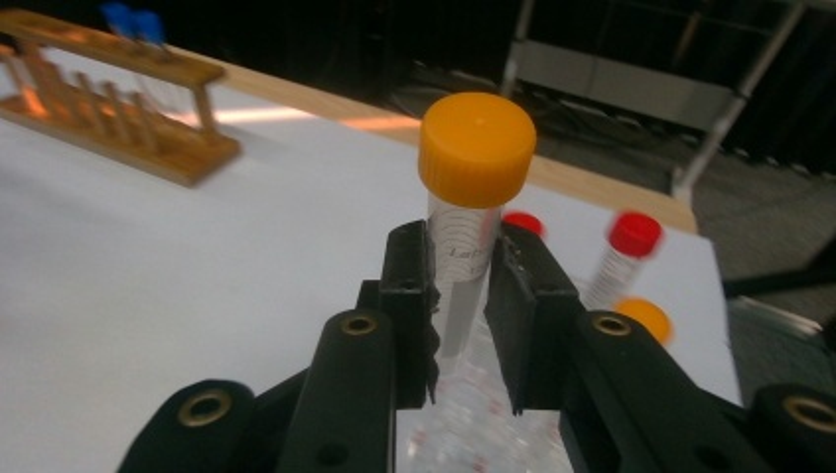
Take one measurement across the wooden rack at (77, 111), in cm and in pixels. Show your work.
Actual size ≈ 10.2 cm
Edge pixels: (98, 152), (131, 42)
Size in the image = √((131 − 98)² + (152 − 42)²) = 115 px
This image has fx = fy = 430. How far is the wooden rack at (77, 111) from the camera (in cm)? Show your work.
Depth = focal length × actual size / size in the image = 430 × 10.2 / 115 = 38.1 cm
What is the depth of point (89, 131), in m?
0.395
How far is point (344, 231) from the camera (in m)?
0.349
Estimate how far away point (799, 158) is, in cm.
181.0
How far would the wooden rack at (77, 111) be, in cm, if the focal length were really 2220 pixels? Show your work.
Depth = focal length × actual size / size in the image = 2220 × 10.2 / 115 = 196.9 cm
